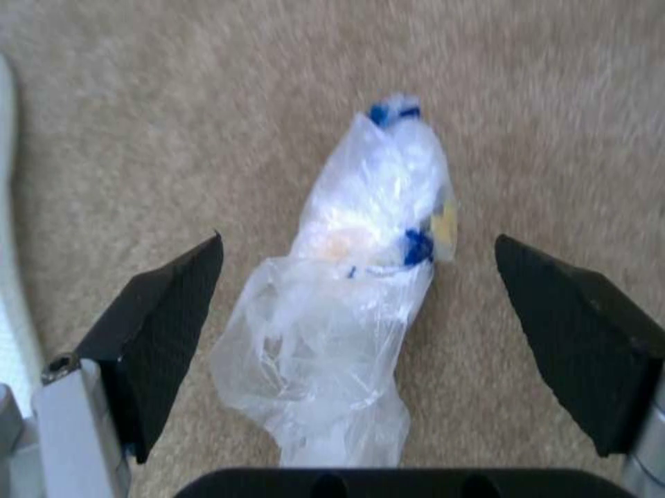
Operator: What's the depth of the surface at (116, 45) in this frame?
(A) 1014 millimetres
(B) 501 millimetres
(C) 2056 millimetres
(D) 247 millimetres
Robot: D
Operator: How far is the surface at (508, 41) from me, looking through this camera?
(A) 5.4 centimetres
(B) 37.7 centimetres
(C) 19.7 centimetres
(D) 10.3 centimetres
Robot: C
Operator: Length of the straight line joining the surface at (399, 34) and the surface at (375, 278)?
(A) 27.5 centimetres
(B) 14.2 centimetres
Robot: B
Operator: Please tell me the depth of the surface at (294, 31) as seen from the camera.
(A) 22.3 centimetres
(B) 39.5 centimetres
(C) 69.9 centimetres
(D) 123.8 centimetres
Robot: A
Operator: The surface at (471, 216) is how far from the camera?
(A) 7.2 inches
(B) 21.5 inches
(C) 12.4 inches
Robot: A
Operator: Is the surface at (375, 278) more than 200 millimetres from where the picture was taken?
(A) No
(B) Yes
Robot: A
